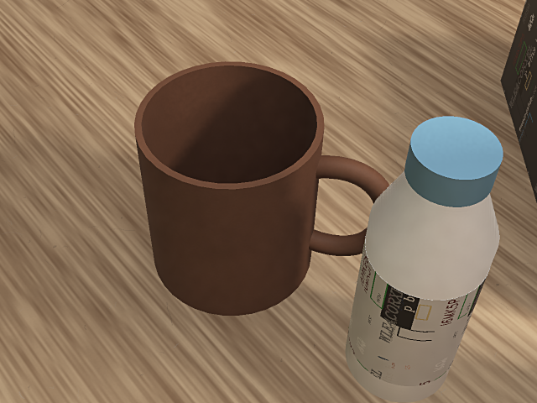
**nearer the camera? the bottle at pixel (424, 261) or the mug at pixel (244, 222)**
The bottle

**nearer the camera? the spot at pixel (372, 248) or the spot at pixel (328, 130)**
The spot at pixel (372, 248)

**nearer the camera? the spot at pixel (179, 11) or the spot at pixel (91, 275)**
The spot at pixel (91, 275)

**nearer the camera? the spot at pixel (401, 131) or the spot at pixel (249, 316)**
The spot at pixel (249, 316)

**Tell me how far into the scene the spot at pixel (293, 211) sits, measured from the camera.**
About 316 mm

